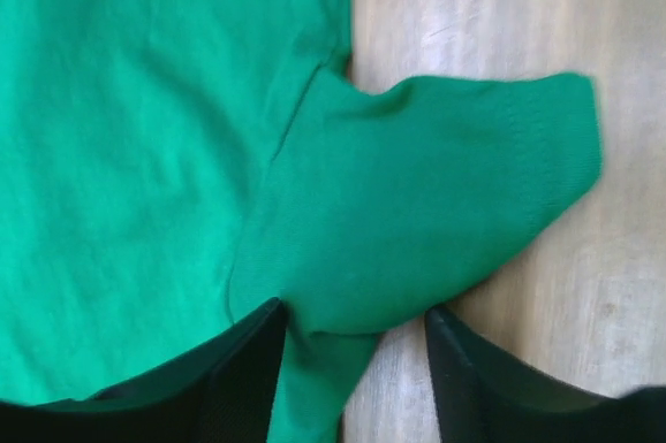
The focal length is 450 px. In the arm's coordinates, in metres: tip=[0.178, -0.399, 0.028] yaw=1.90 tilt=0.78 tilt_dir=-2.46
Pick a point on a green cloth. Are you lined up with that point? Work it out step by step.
Green cloth: at (198, 172)
Spot straight below the gripper: (352, 308)
Error right in the image ≈ -0.059 m
Error up in the image ≈ 0.044 m
Image right, in the arm's axes = (cos(yaw), sin(yaw)) = (cos(1.90), sin(1.90)) = (-0.323, 0.946)
Image up, in the arm's axes = (-sin(yaw), cos(yaw)) = (-0.946, -0.323)
Move = error right × image right + error up × image up = -0.059 × (-0.323, 0.946) + 0.044 × (-0.946, -0.323) = (-0.023, -0.070) m
New position = tip + move = (0.178, -0.399) + (-0.023, -0.070) = (0.155, -0.469) m
Length of the move = √((-0.023)² + (-0.070)²) = 0.074 m
Lined up (within 0.02 m)? 0.074 ≥ 0.02, so no
